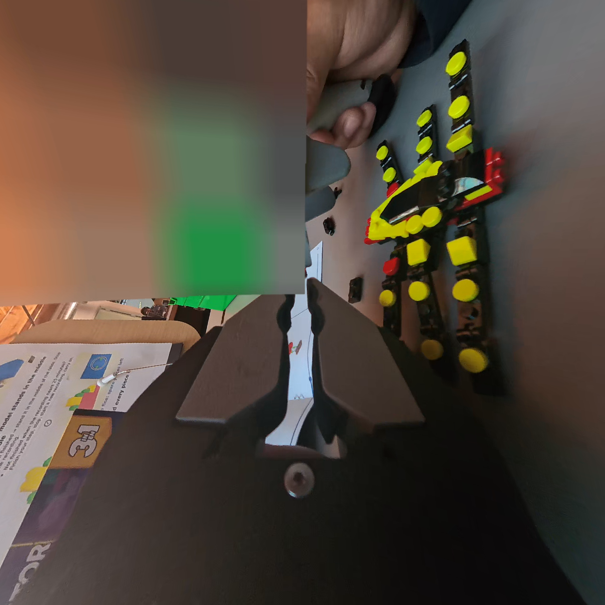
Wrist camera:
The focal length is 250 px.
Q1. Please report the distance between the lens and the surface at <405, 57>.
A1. The surface at <405, 57> has a depth from the camera of 18.4 centimeters.

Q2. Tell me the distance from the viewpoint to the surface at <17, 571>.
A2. The distance between the lens and the surface at <17, 571> is 14.2 centimeters.

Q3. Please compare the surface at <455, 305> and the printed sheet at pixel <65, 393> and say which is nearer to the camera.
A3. Comparing the surface at <455, 305> with the printed sheet at pixel <65, 393>, the nearer to the camera is the surface at <455, 305>.

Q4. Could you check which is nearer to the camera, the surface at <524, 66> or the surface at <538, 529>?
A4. Of the two, the surface at <524, 66> and the surface at <538, 529>, the one nearest the camera is the surface at <538, 529>.

